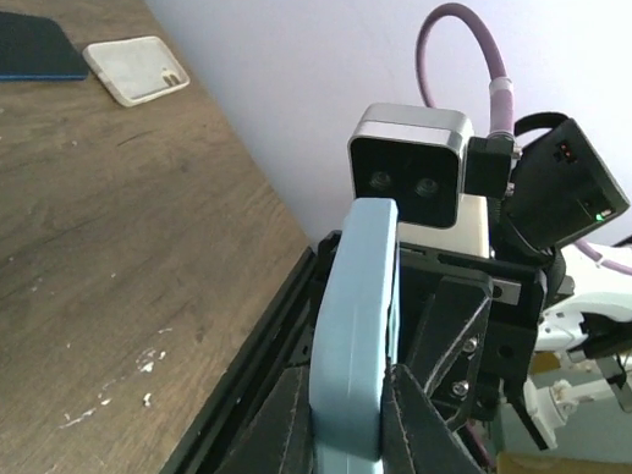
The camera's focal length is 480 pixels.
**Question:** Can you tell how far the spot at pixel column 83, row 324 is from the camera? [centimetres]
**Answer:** Somewhere near 39.1 cm.

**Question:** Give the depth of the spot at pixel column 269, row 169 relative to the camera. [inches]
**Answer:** Roughly 30.9 in from the viewpoint.

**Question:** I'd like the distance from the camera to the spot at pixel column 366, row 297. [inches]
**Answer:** Approximately 3.3 in.

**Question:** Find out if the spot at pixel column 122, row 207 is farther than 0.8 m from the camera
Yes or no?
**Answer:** no

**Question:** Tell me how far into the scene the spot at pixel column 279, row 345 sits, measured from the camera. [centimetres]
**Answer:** About 58.3 cm.

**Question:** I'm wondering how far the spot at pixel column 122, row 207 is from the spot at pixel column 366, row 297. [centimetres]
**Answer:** Around 44.3 cm.

